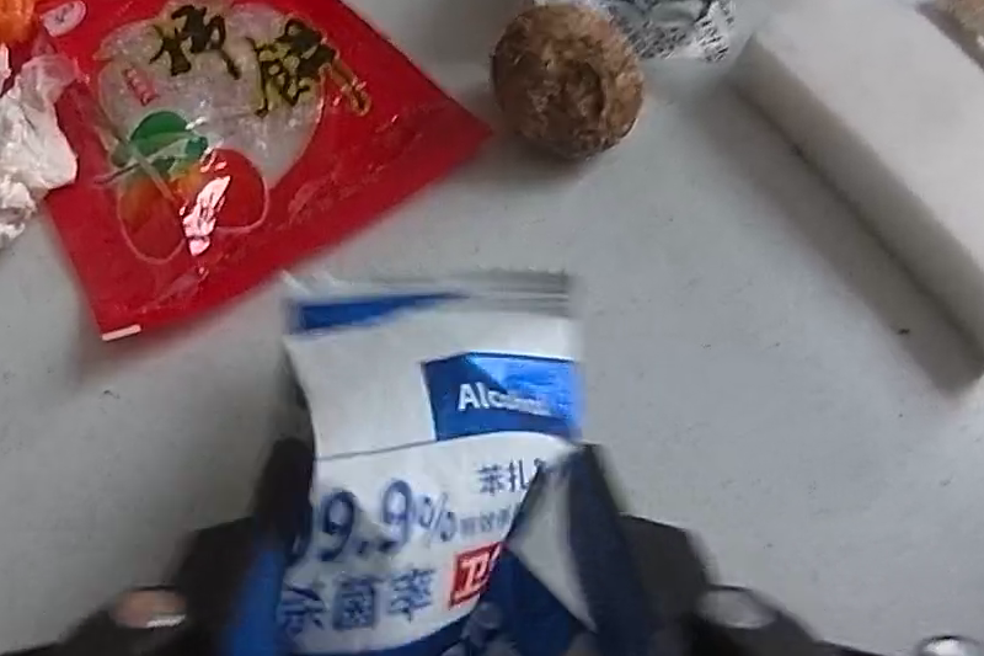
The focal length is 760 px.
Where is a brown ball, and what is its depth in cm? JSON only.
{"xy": [566, 79], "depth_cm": 15.1}
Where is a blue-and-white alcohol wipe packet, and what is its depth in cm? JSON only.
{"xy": [437, 376], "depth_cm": 11.3}
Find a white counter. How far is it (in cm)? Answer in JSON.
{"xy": [759, 449], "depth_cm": 13.8}
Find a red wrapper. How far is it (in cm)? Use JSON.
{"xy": [230, 116], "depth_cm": 16.5}
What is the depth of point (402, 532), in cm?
9.5
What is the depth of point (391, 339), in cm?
11.7
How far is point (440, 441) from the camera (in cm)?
10.4
